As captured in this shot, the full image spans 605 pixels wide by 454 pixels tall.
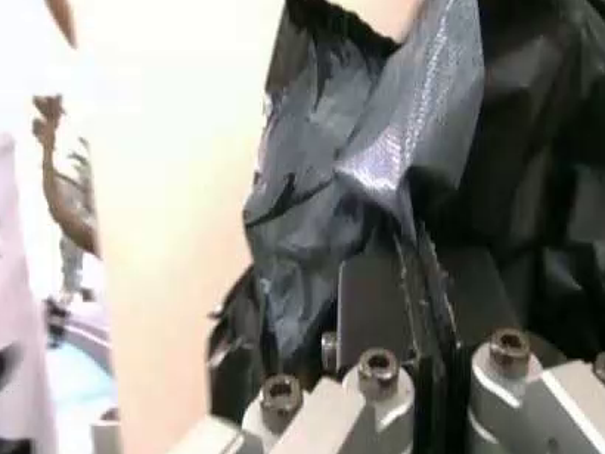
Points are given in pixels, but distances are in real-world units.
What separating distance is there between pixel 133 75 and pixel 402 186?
0.563m

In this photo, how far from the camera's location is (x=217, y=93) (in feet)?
1.705

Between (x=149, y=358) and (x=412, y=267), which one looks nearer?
(x=412, y=267)

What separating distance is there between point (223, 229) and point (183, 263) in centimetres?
7.6

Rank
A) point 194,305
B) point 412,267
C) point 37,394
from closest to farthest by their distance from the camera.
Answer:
point 412,267 < point 194,305 < point 37,394

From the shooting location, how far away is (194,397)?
22.29 inches

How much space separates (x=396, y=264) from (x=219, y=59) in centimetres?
43.2

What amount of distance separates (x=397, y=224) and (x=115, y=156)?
1.927 ft

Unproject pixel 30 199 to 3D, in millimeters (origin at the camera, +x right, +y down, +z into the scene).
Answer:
(-637, -48, 1181)

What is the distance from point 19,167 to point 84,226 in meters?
0.197

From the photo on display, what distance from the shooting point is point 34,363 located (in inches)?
44.88

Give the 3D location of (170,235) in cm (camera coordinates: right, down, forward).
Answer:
(-15.5, 0.7, 58.2)

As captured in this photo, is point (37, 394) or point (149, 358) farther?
point (37, 394)

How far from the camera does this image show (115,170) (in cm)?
64.9

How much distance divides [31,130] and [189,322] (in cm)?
80.0

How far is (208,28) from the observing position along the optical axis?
52.4cm

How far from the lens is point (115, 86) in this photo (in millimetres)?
641

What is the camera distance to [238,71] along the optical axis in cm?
49.7

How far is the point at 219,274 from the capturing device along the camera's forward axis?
1.735ft

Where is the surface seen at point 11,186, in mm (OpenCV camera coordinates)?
(-662, -69, 1150)

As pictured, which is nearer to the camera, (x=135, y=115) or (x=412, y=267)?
(x=412, y=267)

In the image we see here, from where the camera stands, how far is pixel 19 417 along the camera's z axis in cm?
110.8

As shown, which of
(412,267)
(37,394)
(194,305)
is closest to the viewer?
(412,267)
